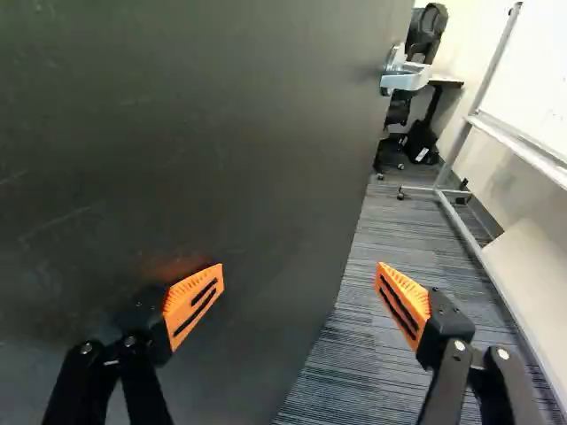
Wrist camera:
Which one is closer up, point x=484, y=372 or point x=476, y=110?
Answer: point x=484, y=372
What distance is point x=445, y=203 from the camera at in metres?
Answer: 1.57 meters
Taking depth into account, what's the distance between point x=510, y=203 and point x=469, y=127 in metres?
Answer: 0.55 meters
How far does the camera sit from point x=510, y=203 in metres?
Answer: 1.32 meters
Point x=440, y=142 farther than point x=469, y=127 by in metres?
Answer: 0.88 meters
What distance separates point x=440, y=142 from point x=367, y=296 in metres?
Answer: 2.08 meters
